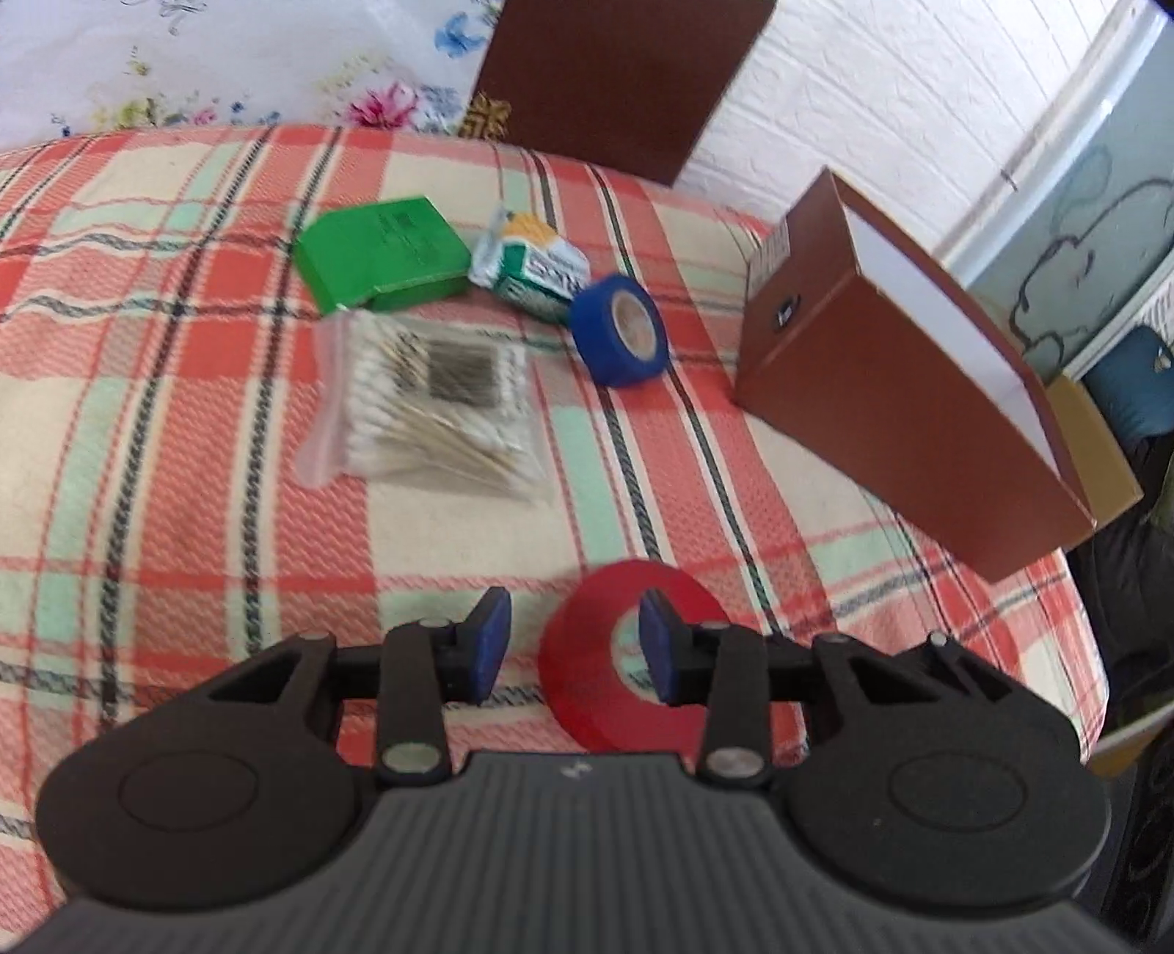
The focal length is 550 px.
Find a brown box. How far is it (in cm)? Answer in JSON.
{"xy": [866, 352], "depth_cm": 22.7}
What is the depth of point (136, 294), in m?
0.17
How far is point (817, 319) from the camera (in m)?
0.23
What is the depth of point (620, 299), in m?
0.24
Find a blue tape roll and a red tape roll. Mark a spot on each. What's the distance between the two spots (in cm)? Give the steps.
Blue tape roll: at (617, 329), depth ≈ 23.1 cm
Red tape roll: at (605, 717), depth ≈ 14.8 cm
Offset across the image ≈ 13.3 cm
Depth offset = 23.1 − 14.8 = 8.3 cm
Distance = √(offset across the image² + depth offset²) = √(13.3² + 8.3²) = 15.7 cm
